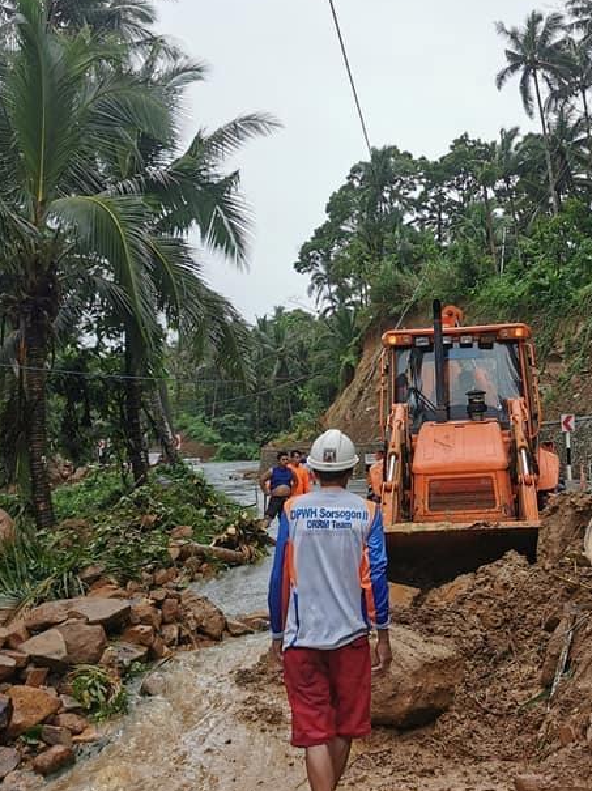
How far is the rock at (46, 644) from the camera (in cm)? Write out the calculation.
Opposite edges: (18, 648), (67, 648)
True span ≈ 33.7 cm
Apparent span = 67 − 18 = 49 px
Focal length ≈ 870 px
Depth = focal length × true span ÷ apparent span = 870 × 33.7 ÷ 49 = 598.3 cm
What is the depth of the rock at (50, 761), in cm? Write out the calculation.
Opposite edges: (32, 770), (74, 749)
True span ≈ 26.6 cm
Apparent span = √((74 − 32)² + (770 − 749)²) = 47 px
Depth = focal length × true span ÷ apparent span = 870 × 26.6 ÷ 47 = 492.4 cm
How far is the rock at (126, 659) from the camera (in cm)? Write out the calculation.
Opposite edges: (101, 657), (146, 657)
True span ≈ 34.1 cm
Apparent span = 146 − 101 = 45 px
Depth = focal length × true span ÷ apparent span = 870 × 34.1 ÷ 45 = 659.3 cm
